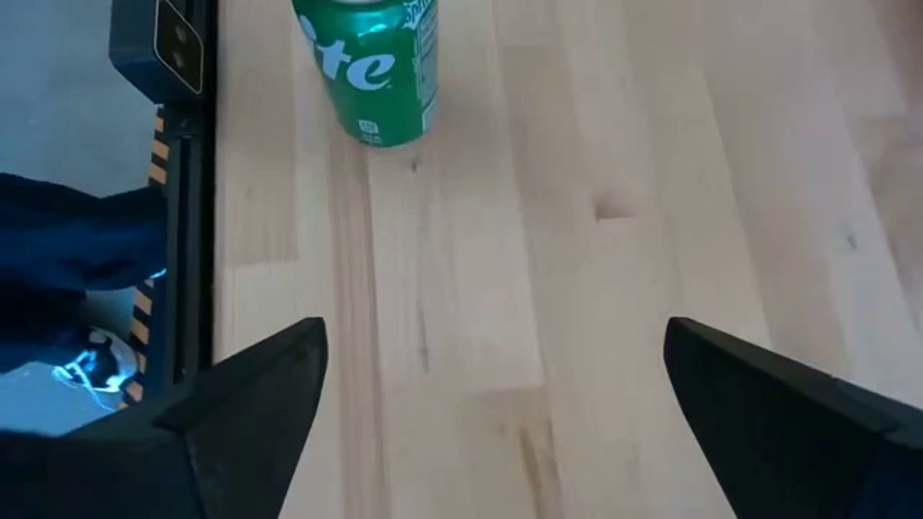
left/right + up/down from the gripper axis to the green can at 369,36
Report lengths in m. left: 0.050 m; up: 0.074 m
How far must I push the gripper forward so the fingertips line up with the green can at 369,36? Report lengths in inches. ~4.9 in
